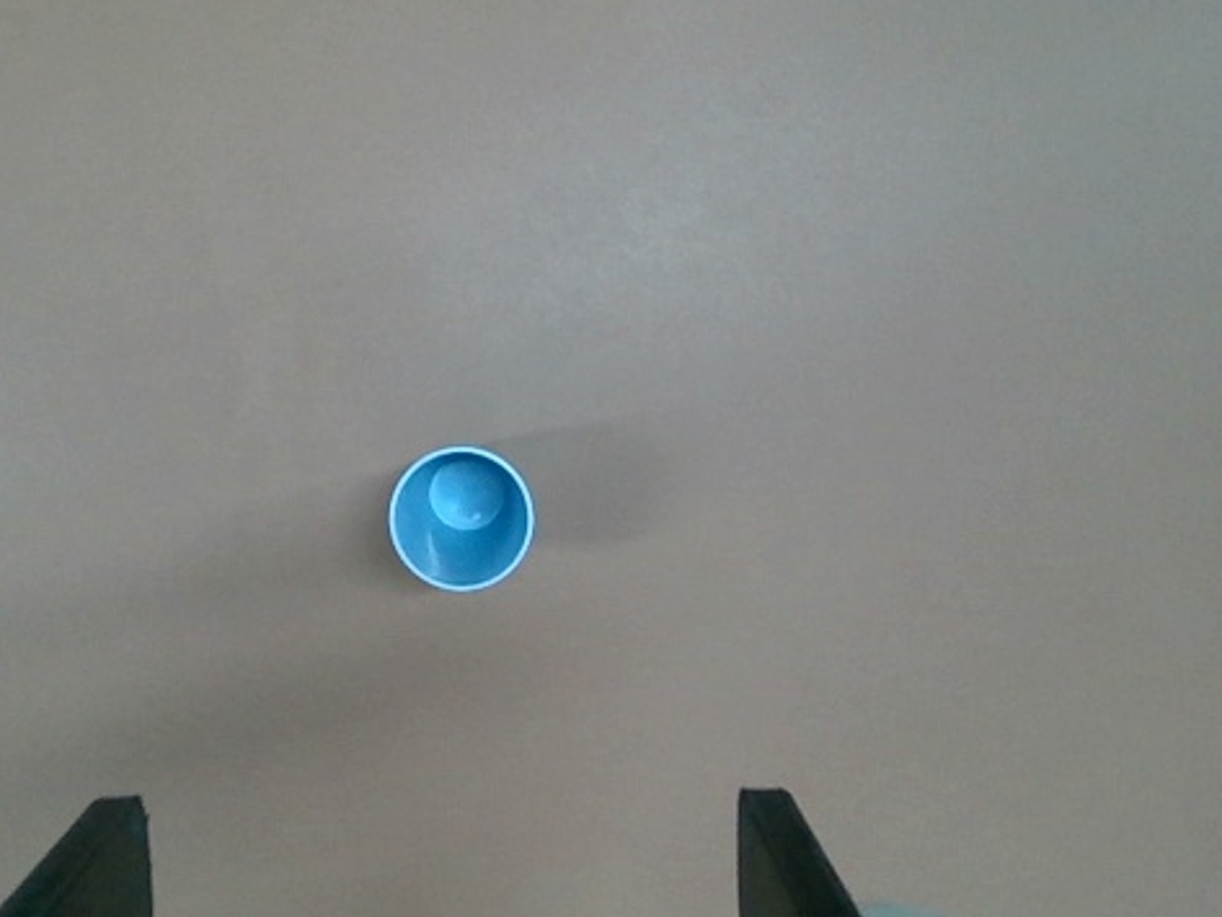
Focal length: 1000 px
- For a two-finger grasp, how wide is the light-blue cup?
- Around 3 inches.
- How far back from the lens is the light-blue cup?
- Around 25 inches.
